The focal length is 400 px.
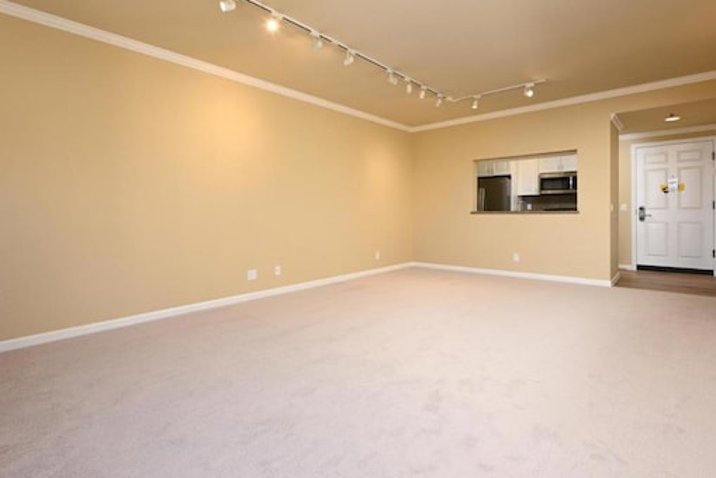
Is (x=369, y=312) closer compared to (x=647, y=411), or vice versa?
(x=647, y=411)

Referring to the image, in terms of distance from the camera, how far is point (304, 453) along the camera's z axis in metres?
1.79

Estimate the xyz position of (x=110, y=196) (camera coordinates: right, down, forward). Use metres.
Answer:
(-2.29, -0.40, 3.63)

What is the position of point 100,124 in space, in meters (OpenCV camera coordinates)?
(-2.33, -1.04, 3.54)

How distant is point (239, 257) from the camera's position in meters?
4.75

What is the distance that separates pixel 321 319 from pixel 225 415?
188 centimetres

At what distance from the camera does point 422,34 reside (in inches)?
144

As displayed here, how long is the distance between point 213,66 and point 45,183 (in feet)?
6.79

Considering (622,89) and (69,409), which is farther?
(622,89)

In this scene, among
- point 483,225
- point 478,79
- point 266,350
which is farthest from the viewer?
point 483,225

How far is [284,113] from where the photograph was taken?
523cm

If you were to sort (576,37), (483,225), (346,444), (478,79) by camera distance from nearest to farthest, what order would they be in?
(346,444), (576,37), (478,79), (483,225)

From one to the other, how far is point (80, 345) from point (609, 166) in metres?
6.50

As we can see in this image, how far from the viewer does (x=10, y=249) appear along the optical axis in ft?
10.1

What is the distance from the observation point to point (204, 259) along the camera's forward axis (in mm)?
4404

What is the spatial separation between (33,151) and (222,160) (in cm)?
176

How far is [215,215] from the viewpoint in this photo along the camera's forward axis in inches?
177

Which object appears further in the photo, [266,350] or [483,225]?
[483,225]

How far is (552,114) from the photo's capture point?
6.01 m

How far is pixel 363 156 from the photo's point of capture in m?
6.57

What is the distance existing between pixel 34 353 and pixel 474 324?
363 centimetres

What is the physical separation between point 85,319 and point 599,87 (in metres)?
6.45

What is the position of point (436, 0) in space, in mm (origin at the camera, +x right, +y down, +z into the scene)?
(610, -1859, 3088)
